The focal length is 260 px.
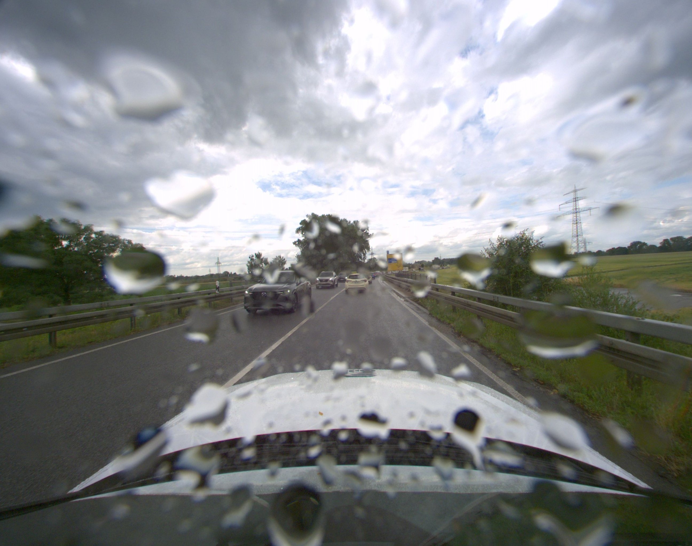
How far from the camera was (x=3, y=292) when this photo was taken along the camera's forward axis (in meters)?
19.8

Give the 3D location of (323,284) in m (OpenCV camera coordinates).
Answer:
(-2.74, 1.25, 25.62)

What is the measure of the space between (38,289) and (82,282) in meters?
2.59

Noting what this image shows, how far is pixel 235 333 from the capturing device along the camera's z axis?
22.1 feet

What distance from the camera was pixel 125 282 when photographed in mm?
25254

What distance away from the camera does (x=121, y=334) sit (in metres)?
7.06

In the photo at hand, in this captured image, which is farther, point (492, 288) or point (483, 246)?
point (483, 246)

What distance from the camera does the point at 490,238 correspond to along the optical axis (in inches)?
369

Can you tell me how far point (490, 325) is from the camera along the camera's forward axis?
6936 mm

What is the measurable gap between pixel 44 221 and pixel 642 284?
262 ft

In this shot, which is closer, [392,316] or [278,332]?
[278,332]

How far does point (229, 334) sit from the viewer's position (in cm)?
677

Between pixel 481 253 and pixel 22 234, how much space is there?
34017 millimetres

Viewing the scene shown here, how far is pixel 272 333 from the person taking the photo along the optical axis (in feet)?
22.2

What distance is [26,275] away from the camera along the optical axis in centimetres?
2215

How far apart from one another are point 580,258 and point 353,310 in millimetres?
7088

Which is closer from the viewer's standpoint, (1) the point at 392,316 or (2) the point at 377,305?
(1) the point at 392,316

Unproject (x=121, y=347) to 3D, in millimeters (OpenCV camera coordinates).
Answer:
(-5055, 1653, 5718)

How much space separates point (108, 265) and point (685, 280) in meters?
81.2

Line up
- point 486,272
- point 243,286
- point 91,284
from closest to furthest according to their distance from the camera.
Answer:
point 486,272 → point 243,286 → point 91,284

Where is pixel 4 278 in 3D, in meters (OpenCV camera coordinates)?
(-27.79, 0.52, 20.79)

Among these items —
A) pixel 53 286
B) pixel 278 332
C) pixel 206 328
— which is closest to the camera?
pixel 278 332

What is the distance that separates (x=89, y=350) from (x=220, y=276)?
22.2ft
